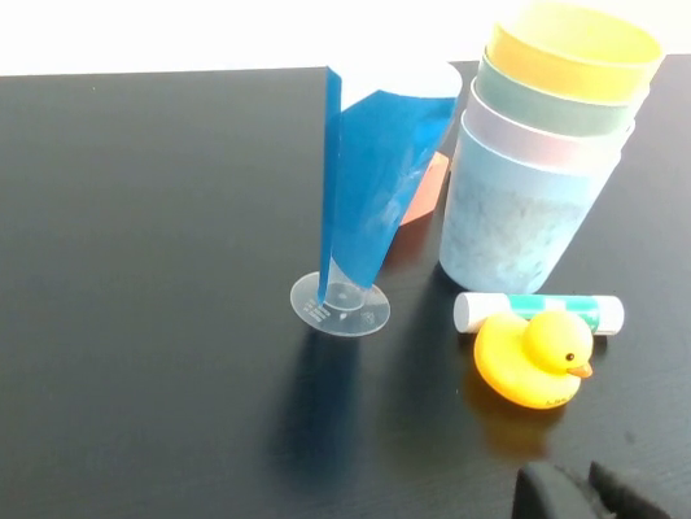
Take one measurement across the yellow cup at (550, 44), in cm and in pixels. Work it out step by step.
True span ≈ 7.1 cm
Endpoints: (495, 28), (653, 75)
Span in the image = √((653 - 495)² + (75 - 28)²) = 165 px
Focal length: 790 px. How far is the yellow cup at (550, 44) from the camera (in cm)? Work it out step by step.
Depth = focal length × true span / span in the image = 790 × 7.1 / 165 = 34.0 cm
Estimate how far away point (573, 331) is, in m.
0.360
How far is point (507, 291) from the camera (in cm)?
44.1
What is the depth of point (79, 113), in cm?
57.7
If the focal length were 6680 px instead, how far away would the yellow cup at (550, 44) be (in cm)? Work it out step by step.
Depth = focal length × true span / span in the image = 6680 × 7.1 / 165 = 287.4 cm
